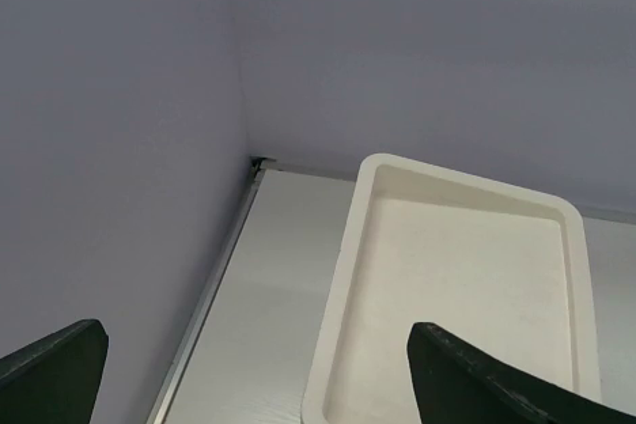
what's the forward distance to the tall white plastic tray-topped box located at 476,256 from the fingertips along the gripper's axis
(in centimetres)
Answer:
20.8 cm
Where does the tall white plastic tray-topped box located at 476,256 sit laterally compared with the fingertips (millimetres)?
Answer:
171 mm right
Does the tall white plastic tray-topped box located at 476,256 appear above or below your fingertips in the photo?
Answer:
above
